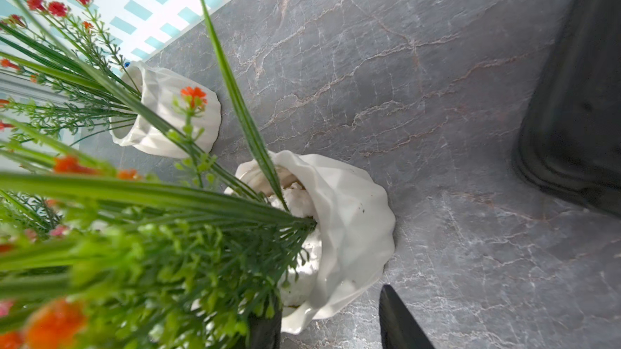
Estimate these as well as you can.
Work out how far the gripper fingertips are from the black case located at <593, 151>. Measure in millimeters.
101 millimetres, roughly.

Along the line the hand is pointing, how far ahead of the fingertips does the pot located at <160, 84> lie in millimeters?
Something like 182 millimetres.

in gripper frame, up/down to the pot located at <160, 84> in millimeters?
Target offset 55 millimetres up.

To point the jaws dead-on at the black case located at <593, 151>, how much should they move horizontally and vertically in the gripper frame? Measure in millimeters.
Move the gripper 80 millimetres to the right and 60 millimetres up.

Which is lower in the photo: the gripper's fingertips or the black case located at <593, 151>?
In the photo, the gripper's fingertips appear lower than the black case located at <593, 151>.

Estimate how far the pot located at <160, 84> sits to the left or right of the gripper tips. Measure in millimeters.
173 millimetres to the left or so.

